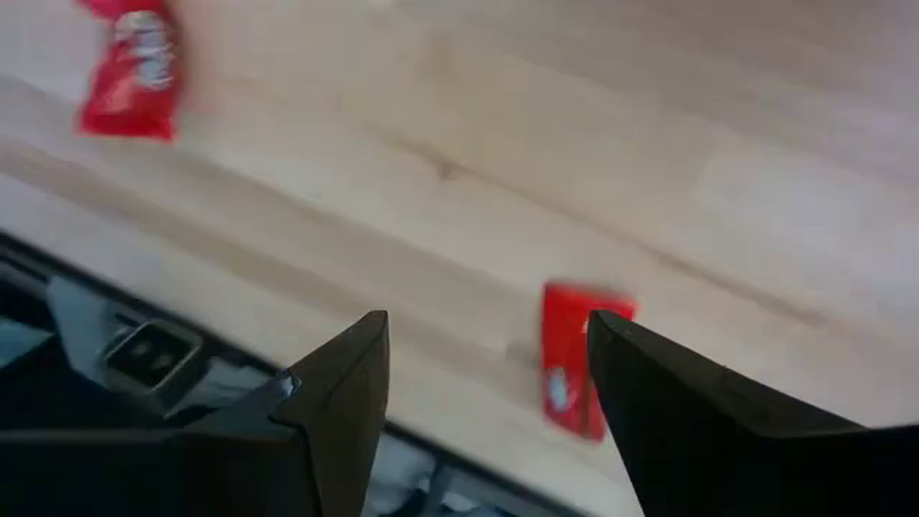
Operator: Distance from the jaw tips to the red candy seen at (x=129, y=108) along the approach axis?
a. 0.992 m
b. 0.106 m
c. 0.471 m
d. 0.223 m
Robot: b
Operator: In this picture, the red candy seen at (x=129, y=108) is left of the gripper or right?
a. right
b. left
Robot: b
